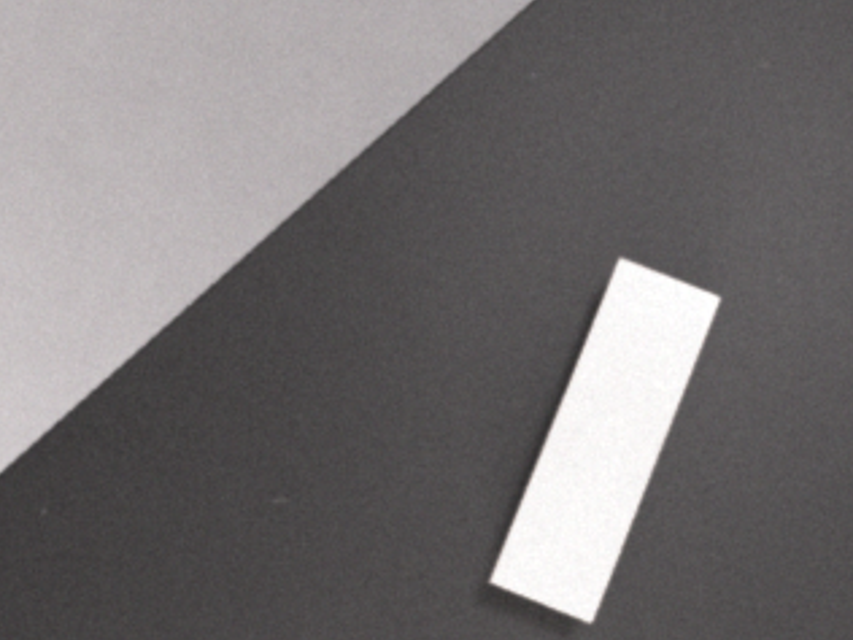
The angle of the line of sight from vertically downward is 7 degrees.
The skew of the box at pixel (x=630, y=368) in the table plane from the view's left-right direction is 68 degrees.
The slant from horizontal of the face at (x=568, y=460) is 0 degrees.
